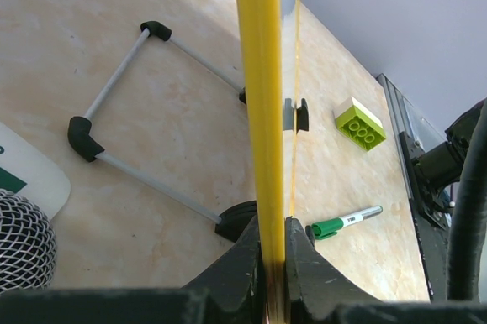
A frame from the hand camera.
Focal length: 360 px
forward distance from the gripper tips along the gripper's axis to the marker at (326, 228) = 8.5 cm
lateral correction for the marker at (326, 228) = right
